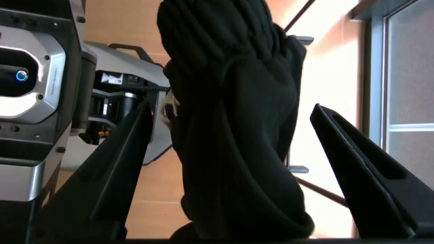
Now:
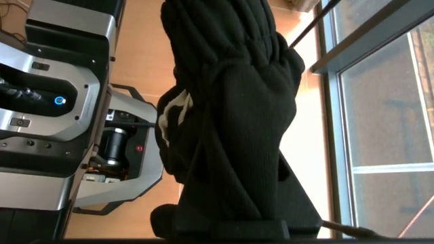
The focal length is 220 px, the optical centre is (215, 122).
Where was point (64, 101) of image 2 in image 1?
[26, 76]
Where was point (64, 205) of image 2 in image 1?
[37, 193]
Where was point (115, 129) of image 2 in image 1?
[125, 94]
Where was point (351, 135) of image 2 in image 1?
[392, 95]
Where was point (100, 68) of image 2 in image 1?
[63, 33]
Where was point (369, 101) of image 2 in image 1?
[422, 53]
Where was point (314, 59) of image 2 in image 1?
[356, 1]
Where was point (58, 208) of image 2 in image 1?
[30, 198]
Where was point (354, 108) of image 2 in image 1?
[400, 62]
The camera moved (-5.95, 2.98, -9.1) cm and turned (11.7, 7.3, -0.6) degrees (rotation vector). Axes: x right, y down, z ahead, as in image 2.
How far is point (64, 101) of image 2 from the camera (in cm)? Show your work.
In image 1: (26, 76)
Lens distortion: small
With the camera's turn undone = (26, 76) rotated by (-11.7, -7.3, 0.6) degrees = (-23, 116)
Shift in x = -23 - 64 = -87 px
Pixels from centre = -23 - 215 = -238 px
Depth = (focal length * move right - pixels from centre * move ahead) / shift = (220 * (-5.95) - (-238) * (-9.1)) / (-87) = (-1309 - 2165.8) / (-87) = -3474.8 / (-87) = 39.9 cm
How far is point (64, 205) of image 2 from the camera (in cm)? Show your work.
In image 1: (37, 193)
Lens distortion: small
With the camera's turn undone = (37, 193) rotated by (-11.7, -7.3, 0.6) degrees = (-39, 258)
Shift in x = -39 - 64 = -103 px
Pixels from centre = -39 - 215 = -254 px
Depth = (focal length * move right - pixels from centre * move ahead) / shift = (220 * (-5.95) - (-254) * (-9.1)) / (-103) = (-1309 - 2311.4) / (-103) = -3620.4 / (-103) = 35.1 cm
